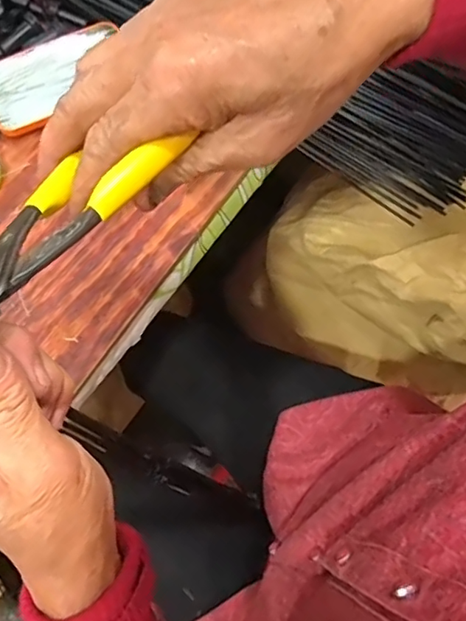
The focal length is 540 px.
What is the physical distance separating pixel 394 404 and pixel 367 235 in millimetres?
185

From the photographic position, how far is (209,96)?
20.1 cm

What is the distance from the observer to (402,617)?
233 mm

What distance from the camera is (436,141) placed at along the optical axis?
1.759ft

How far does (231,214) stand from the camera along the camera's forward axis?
53.4cm

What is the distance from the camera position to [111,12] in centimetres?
53.9

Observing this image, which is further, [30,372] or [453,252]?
[453,252]

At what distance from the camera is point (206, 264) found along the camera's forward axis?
44.56 inches

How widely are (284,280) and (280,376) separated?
0.178 metres

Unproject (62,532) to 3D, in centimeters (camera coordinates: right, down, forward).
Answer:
(-6.9, 9.0, 21.6)

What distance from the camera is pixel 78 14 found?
0.545 metres

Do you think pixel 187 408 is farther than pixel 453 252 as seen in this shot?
Yes

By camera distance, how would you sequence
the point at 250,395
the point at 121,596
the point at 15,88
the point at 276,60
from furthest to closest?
the point at 250,395
the point at 15,88
the point at 121,596
the point at 276,60

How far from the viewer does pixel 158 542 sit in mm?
550

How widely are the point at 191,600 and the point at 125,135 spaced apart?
0.480m

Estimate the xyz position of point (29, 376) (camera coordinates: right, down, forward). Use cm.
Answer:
(-8.3, 2.7, 21.7)

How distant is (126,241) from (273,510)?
0.302 metres

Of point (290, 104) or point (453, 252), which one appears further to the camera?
point (453, 252)

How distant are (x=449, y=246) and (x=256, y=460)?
12.94 inches

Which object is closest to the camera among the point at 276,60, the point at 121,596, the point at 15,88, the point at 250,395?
the point at 276,60

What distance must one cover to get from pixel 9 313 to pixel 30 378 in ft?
0.874

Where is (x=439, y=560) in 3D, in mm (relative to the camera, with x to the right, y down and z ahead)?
(92, 112, 249)

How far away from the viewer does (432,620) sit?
219 millimetres
